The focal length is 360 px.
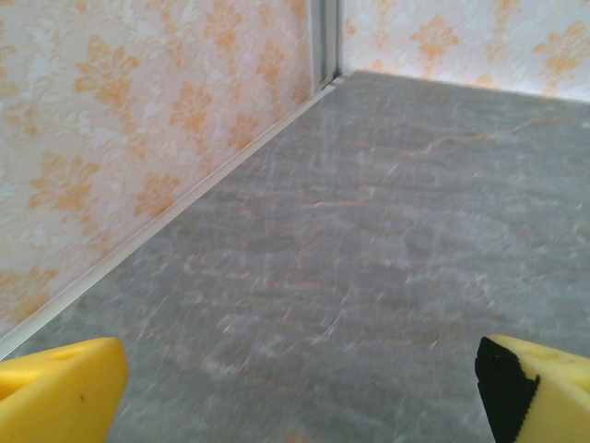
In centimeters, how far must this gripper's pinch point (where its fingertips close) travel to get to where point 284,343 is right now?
11.4

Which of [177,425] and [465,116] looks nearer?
[177,425]

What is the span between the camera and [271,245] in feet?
0.853

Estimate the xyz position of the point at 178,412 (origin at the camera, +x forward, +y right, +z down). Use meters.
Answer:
(0.179, -0.056, 0.094)

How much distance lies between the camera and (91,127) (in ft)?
0.933

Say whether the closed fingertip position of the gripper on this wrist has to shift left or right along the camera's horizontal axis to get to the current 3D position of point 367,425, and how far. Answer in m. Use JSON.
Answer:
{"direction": "right", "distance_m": 0.035}

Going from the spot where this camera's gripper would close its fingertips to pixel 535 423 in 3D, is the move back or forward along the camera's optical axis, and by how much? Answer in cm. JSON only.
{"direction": "back", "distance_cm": 2.3}

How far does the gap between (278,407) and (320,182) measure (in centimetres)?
18.6

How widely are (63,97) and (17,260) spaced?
125mm

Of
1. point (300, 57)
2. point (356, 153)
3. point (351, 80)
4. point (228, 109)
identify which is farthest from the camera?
point (300, 57)

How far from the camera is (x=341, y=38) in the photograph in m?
0.519

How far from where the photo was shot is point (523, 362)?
74 mm

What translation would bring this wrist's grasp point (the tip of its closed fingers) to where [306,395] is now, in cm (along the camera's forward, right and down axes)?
(8.7, 0.7, 5.2)

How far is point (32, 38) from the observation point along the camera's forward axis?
0.234 m

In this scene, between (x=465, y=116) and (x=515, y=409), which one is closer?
(x=515, y=409)

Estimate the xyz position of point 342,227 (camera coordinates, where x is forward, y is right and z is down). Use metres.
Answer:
(0.268, 0.038, 0.004)

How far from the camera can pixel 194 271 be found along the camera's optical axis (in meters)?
0.248

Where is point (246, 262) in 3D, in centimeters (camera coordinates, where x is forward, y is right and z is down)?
(25.0, -3.0, 2.8)

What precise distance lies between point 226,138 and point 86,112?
168mm

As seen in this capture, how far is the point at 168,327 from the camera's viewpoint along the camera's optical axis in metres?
0.216

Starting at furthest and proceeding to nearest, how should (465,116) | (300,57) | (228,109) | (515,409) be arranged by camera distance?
1. (300,57)
2. (228,109)
3. (465,116)
4. (515,409)

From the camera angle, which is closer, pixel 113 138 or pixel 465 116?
pixel 113 138

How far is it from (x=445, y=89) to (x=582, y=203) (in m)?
0.221

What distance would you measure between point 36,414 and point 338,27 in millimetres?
552

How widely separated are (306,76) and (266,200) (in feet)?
1.001

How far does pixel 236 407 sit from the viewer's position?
179 millimetres

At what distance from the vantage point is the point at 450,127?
362mm
